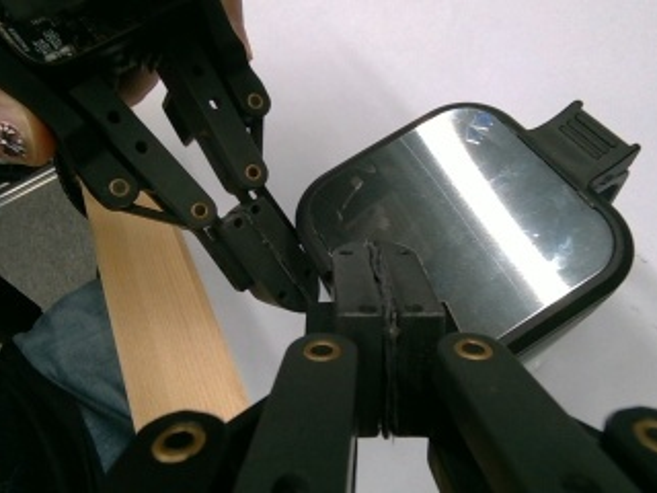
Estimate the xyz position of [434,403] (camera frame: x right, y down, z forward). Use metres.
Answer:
(0.018, 0.027, 0.076)

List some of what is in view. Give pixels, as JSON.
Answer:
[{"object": "black-rimmed mirror-finish lid", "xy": [458, 233]}]

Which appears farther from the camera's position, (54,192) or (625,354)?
(54,192)

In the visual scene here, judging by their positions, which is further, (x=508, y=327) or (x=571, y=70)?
(x=571, y=70)

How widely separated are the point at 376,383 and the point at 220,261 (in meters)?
0.08

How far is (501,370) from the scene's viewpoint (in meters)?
0.06

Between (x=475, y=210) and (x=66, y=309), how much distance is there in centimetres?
34.8

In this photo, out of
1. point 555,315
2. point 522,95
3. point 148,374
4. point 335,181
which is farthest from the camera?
point 522,95

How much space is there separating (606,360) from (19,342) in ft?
1.32

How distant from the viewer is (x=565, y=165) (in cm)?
12.0

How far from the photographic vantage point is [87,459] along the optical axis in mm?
290

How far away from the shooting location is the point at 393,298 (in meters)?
0.08

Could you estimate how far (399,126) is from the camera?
249 millimetres

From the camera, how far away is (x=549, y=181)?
0.395 feet

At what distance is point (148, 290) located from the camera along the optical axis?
9.29 inches

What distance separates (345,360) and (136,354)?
185mm

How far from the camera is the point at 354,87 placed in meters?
0.27

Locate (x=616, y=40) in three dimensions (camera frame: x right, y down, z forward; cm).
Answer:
(16.1, -11.5, 24.5)
